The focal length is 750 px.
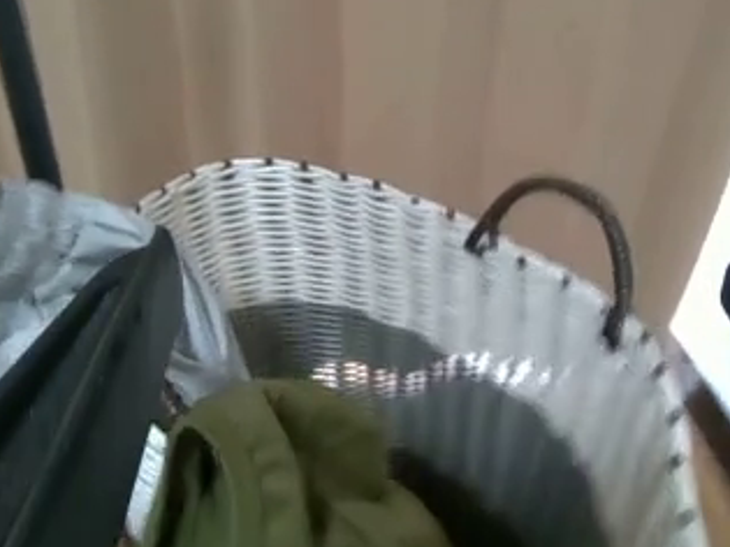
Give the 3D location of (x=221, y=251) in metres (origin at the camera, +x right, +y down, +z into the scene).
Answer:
(-0.128, -0.019, 0.693)

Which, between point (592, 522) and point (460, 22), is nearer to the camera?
point (592, 522)

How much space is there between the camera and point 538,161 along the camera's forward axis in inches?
39.20

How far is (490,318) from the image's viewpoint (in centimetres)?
58.2

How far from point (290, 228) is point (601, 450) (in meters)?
0.317

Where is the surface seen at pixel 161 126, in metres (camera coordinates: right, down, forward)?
(-0.218, -0.158, 0.832)

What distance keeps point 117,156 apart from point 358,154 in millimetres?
274

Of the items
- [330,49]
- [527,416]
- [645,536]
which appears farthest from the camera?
[330,49]

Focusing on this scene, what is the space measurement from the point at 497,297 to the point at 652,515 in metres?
0.191

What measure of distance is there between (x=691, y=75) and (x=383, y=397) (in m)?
0.554

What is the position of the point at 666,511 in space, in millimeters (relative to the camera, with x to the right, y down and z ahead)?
(176, 139, 425)

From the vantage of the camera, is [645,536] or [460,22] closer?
[645,536]

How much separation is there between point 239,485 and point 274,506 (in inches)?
0.67

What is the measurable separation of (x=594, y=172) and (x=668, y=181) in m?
0.099

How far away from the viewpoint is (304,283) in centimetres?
69.6

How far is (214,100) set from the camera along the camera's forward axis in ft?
2.719

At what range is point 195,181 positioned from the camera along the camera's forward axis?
0.659m

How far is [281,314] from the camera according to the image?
0.726 m

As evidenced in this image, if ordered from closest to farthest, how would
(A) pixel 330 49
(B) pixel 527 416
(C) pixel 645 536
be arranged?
(C) pixel 645 536 → (B) pixel 527 416 → (A) pixel 330 49

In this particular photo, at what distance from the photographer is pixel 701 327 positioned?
1.019 meters

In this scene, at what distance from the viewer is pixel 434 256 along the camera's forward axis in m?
0.585

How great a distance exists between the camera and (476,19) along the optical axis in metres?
0.851

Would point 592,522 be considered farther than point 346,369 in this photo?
No
